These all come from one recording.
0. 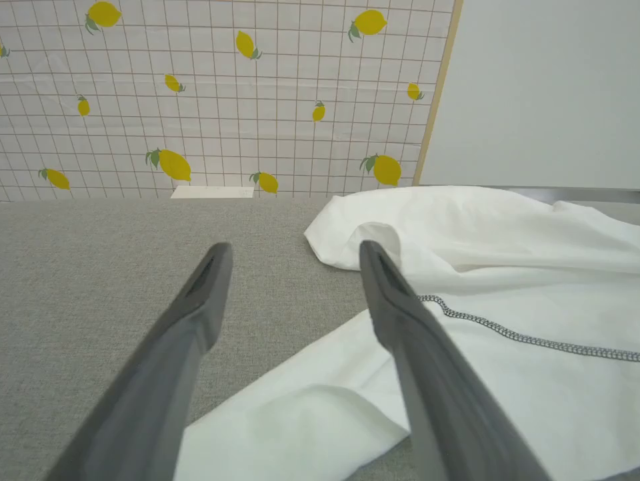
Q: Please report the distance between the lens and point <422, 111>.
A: 33.8 inches
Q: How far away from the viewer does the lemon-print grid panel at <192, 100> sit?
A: 30.4 inches
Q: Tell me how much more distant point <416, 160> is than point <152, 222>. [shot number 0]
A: 23.6 inches
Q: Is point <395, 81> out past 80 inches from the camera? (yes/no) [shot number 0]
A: No
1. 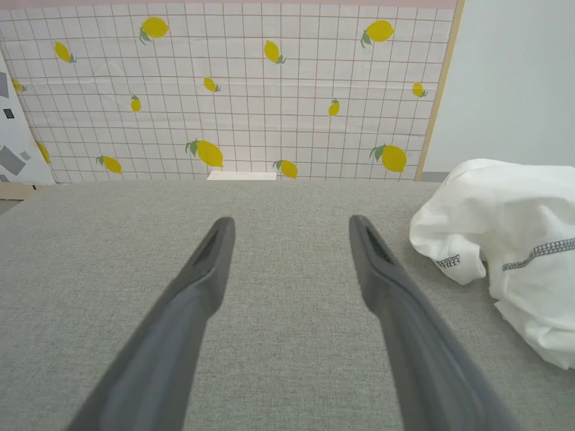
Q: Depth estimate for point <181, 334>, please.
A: 2.7 inches
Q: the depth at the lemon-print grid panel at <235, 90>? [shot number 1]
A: 32.9 inches
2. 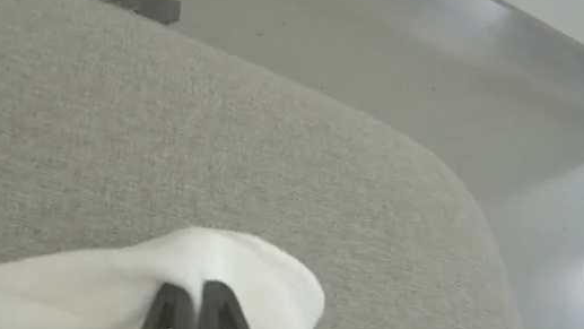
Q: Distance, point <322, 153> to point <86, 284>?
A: 5.2 inches
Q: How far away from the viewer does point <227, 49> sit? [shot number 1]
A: 30.6 inches
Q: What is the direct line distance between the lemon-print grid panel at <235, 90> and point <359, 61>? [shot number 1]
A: 14.0 inches
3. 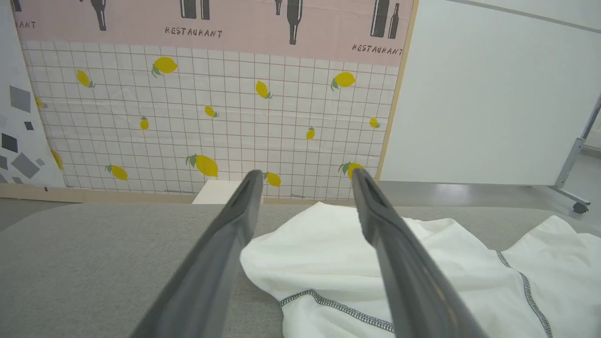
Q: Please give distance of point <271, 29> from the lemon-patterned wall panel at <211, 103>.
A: 12.4 inches
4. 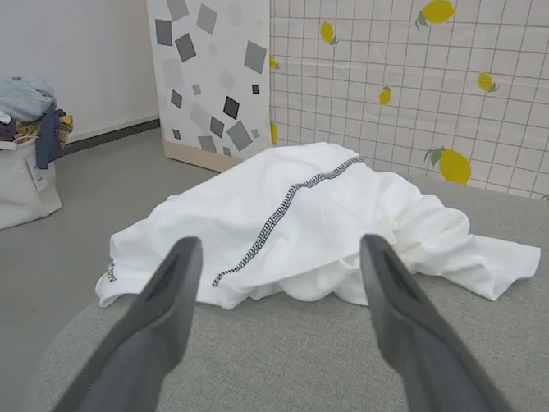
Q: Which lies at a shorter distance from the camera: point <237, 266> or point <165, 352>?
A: Point <165, 352>
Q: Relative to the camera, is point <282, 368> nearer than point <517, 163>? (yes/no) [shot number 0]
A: Yes
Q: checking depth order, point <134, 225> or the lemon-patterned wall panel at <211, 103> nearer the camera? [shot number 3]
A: Point <134, 225>
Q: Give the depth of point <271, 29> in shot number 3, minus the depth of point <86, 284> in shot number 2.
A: 23.7 inches
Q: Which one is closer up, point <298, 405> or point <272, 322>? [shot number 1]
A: Point <298, 405>
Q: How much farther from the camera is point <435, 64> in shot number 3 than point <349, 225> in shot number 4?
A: 25.1 inches
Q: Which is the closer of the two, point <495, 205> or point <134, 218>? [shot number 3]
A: Point <134, 218>
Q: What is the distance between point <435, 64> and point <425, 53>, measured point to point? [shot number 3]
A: 2.7 inches
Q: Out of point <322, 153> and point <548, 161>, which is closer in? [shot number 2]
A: Point <322, 153>
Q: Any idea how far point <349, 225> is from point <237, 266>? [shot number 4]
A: 3.9 inches
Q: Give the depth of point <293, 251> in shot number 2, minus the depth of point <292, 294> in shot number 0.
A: -2.4 inches
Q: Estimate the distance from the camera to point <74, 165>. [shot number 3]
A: 33.7 inches
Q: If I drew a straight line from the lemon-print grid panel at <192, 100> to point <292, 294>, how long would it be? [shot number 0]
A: 28.0 inches
